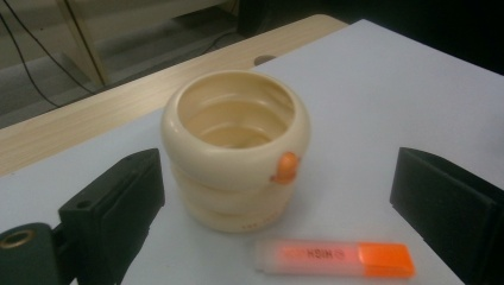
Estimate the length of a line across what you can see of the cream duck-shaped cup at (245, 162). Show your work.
Actual size ≈ 12.6 cm
Edges: (218, 73), (265, 225)
Size in pixels = √((265 − 218)² + (225 − 73)²) = 159 px
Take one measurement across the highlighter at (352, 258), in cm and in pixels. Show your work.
Actual size ≈ 11.9 cm
Edges: (255, 255), (411, 261)
Size in pixels = √((411 − 255)² + (261 − 255)²) = 156 px
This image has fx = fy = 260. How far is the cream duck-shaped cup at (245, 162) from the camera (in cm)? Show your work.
Distance from the camera = focal length × actual size ÷ size in pixels = 260 × 12.6 ÷ 159 = 20.6 cm
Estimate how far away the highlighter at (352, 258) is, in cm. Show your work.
Distance from the camera = focal length × actual size ÷ size in pixels = 260 × 11.9 ÷ 156 = 19.8 cm
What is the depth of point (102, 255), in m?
0.060
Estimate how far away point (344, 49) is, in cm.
43.3
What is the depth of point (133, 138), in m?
0.276
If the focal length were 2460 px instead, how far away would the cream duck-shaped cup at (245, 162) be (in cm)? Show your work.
Distance from the camera = focal length × actual size ÷ size in pixels = 2460 × 12.6 ÷ 159 = 194.9 cm
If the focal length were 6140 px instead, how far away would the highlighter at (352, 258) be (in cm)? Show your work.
Distance from the camera = focal length × actual size ÷ size in pixels = 6140 × 11.9 ÷ 156 = 468.4 cm
